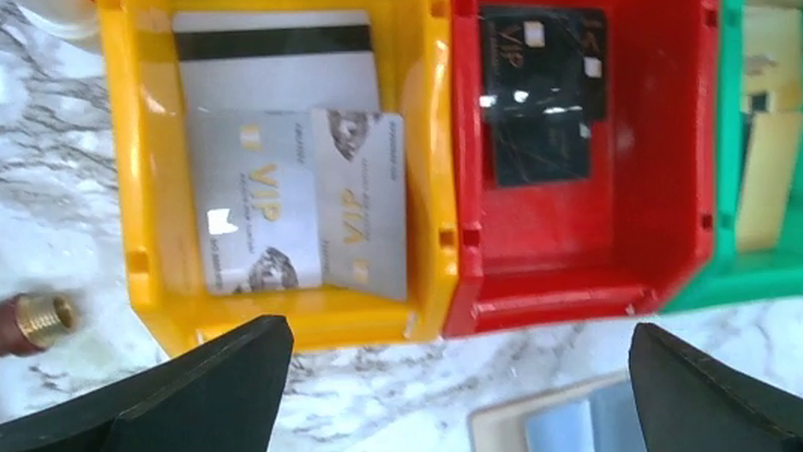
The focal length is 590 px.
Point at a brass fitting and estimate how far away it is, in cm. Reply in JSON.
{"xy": [32, 323], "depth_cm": 24.8}
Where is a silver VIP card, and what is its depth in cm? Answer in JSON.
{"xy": [359, 144], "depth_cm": 26.3}
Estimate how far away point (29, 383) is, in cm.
27.2
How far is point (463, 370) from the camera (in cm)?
33.2
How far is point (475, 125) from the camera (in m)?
0.23
